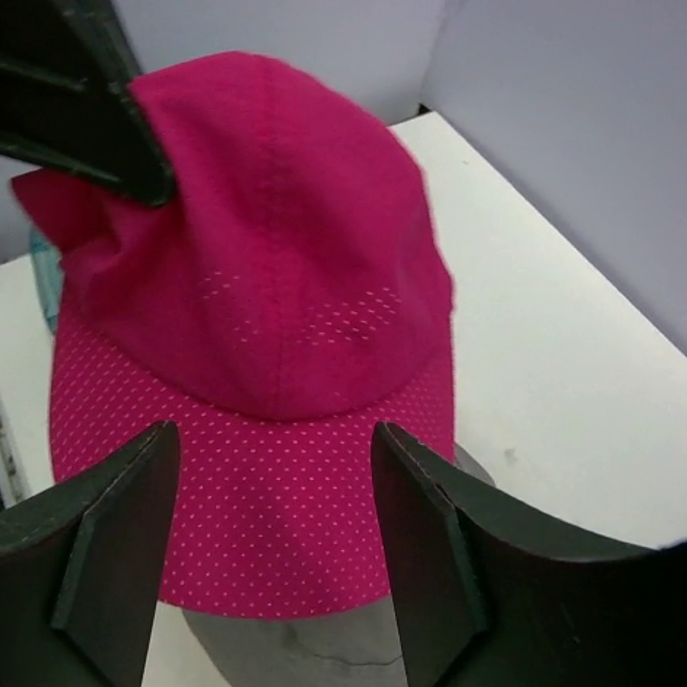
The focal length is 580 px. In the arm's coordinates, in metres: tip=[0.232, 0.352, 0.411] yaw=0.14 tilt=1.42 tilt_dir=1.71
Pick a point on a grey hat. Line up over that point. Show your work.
Grey hat: at (323, 649)
Spot straight below the gripper: (265, 472)
Gap right in the image ~ 0.029 m
Gap up in the image ~ -0.040 m
Image right, in the arm's axes = (cos(yaw), sin(yaw)) = (cos(0.14), sin(0.14)) = (0.990, 0.140)
Image up, in the arm's axes = (-sin(yaw), cos(yaw)) = (-0.140, 0.990)
Move = gap right * image right + gap up * image up = 0.029 * (0.990, 0.140) + (-0.040) * (-0.140, 0.990) = (0.034, -0.036) m
Goal = tip + move = (0.232, 0.352) + (0.034, -0.036) = (0.266, 0.316) m
Distance to move = sqrt(0.034**2 + (-0.036)**2) = 0.050 m
Lined up before the move (within 0.02 m)? 0.050 >= 0.02, so no
